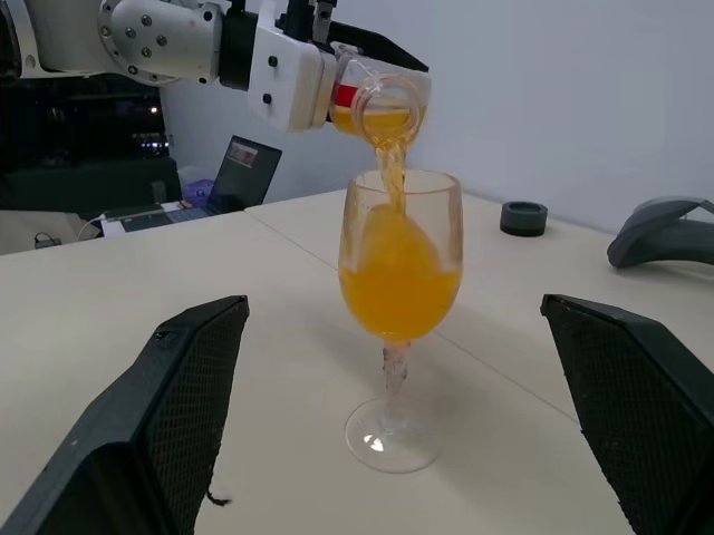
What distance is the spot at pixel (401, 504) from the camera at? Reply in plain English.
Measured from the camera, the spot at pixel (401, 504) is 0.246 meters away.

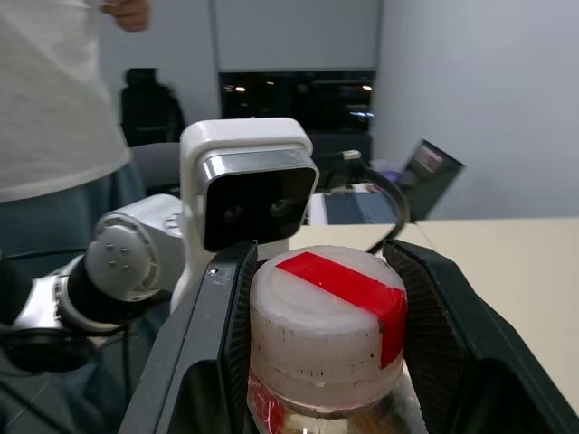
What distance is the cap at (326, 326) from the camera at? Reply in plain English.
Measured from the camera, the cap at (326, 326) is 0.073 meters away.

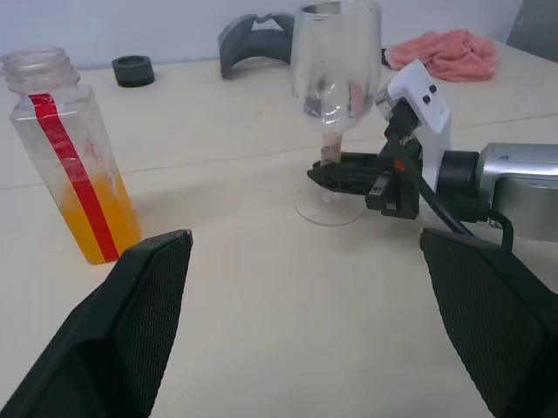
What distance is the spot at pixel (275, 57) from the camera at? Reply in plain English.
Measured from the camera, the spot at pixel (275, 57) is 0.647 meters away.

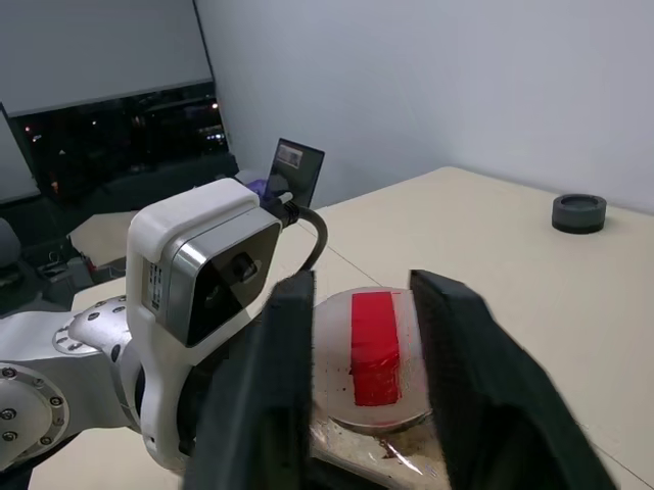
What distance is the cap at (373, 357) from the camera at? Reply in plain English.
Measured from the camera, the cap at (373, 357) is 0.108 meters away.

